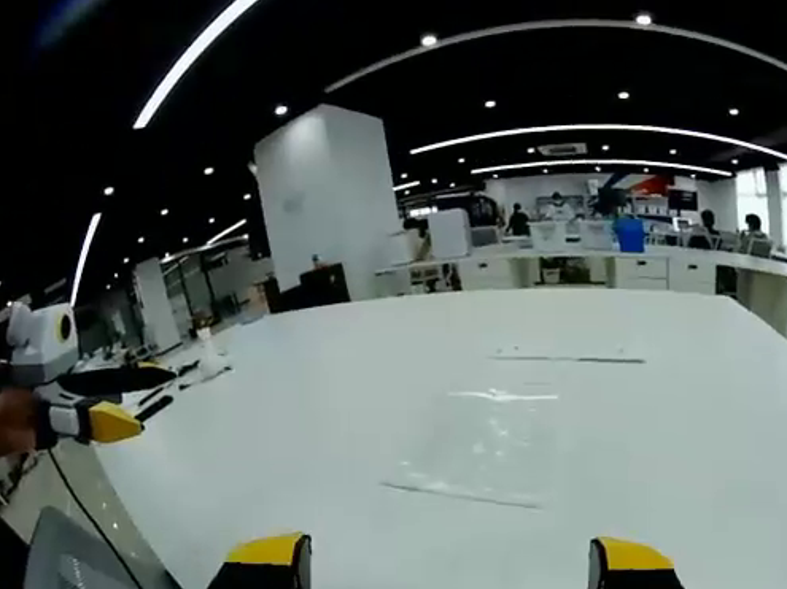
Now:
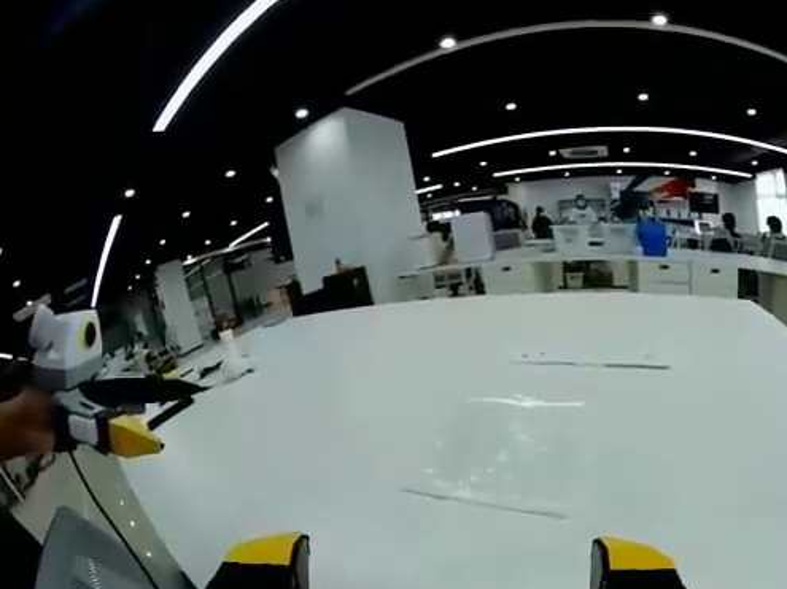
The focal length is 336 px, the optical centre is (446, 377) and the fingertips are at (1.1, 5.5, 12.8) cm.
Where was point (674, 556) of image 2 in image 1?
[671, 556]
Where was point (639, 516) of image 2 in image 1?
[617, 508]
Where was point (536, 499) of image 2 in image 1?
[514, 491]
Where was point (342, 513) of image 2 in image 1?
[325, 506]
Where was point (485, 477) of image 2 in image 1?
[462, 470]
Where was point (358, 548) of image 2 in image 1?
[342, 541]
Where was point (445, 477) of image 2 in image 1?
[422, 470]
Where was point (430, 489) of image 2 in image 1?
[405, 482]
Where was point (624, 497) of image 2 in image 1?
[601, 489]
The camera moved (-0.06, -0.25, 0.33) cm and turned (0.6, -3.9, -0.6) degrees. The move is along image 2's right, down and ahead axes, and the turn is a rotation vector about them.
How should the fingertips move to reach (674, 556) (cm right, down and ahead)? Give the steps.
In image 1: (671, 556)
Lens distortion: too large to triangulate
Estimated depth ~ 19.7 cm
Right of the camera ~ 18.6 cm
Down from the camera ~ 14.6 cm
Offset = (right, down, depth) - fingertips = (18.6, 14.6, 19.7) - (1.1, 5.5, 12.8) = (17.5, 9.1, 6.9) cm
If I closed now, would that point be between the fingertips? no
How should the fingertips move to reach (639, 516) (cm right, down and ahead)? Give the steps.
In image 1: (617, 508)
Lens distortion: too large to triangulate
Estimated depth ~ 24.8 cm
Right of the camera ~ 17.5 cm
Down from the camera ~ 12.6 cm
Offset = (right, down, depth) - fingertips = (17.5, 12.6, 24.8) - (1.1, 5.5, 12.8) = (16.4, 7.1, 12.0) cm
If I closed now, would that point be between the fingertips? no
